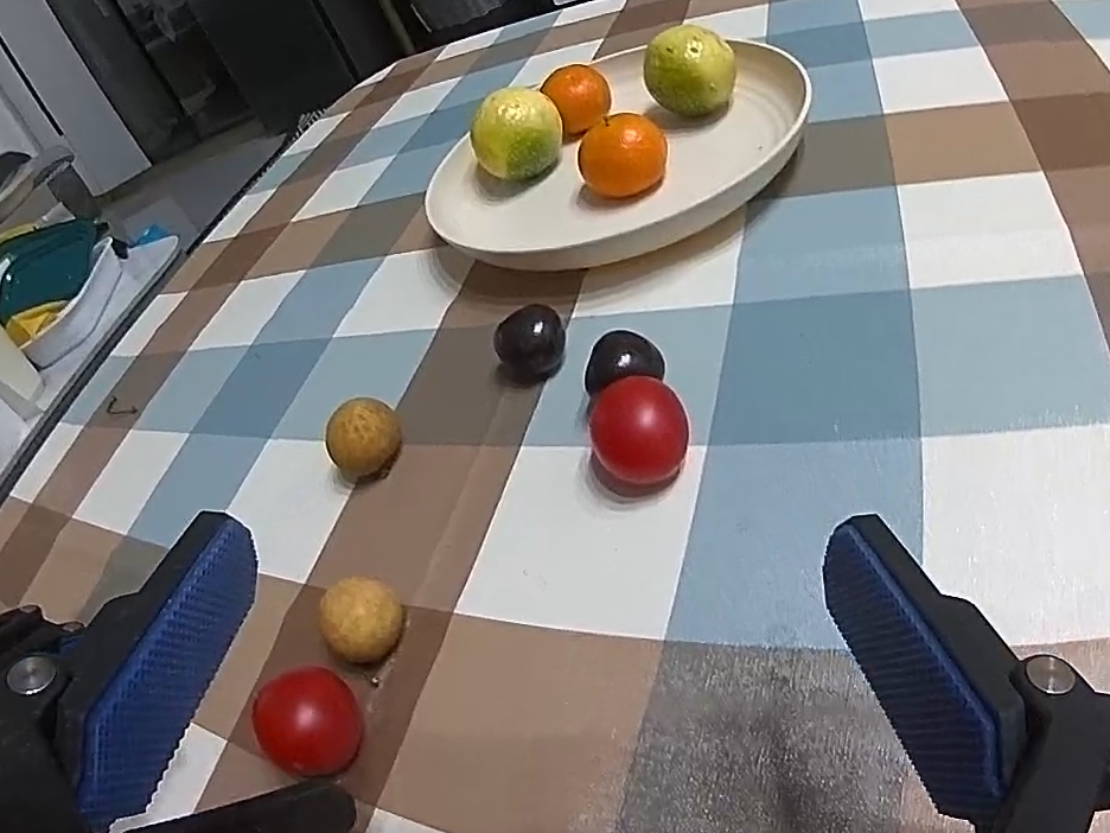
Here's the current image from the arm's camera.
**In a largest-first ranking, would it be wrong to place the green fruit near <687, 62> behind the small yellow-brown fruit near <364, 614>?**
Yes

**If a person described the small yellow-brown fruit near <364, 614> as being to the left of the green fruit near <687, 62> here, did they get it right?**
Yes

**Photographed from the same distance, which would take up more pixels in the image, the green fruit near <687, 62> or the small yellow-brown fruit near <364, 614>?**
The green fruit

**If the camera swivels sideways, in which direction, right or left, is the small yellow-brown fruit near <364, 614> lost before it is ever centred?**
Right

